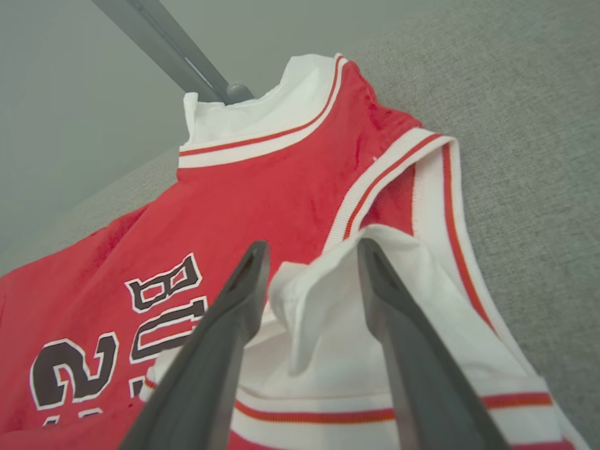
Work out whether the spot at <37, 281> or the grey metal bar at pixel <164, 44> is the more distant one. the grey metal bar at pixel <164, 44>
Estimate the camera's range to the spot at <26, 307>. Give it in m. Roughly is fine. 0.28 m
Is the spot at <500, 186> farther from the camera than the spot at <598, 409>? yes
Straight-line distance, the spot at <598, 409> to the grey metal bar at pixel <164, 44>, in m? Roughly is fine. 0.62 m
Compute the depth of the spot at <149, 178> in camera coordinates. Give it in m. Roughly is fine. 0.30 m
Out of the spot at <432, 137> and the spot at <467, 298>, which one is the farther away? the spot at <432, 137>
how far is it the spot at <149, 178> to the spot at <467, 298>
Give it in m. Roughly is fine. 0.29 m
